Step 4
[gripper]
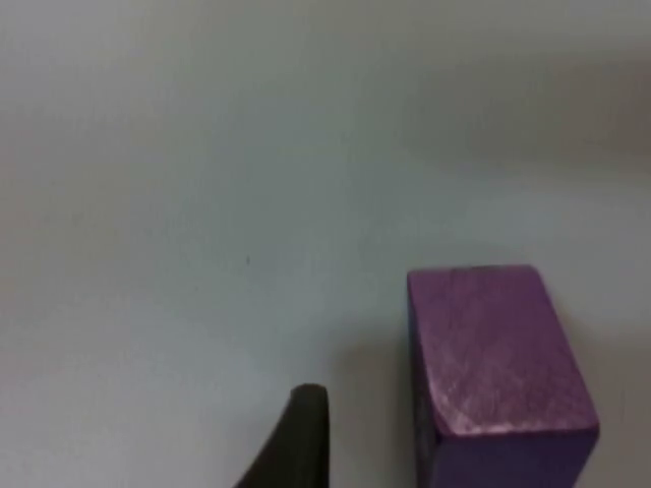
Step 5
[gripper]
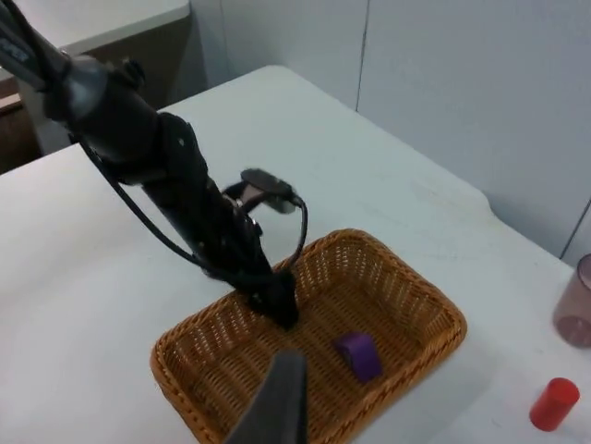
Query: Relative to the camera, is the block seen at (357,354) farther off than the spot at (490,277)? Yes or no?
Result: No
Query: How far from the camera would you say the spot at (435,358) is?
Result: It's 22.4 in away.
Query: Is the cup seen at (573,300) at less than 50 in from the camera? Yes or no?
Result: Yes
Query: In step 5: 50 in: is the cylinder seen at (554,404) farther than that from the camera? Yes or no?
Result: No
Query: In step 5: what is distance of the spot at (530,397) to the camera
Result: 24.0 in.
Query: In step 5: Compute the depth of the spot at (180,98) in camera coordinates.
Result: Estimated at 62.1 in.
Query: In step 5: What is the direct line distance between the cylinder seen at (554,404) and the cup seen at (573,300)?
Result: Best guess: 5.2 in.
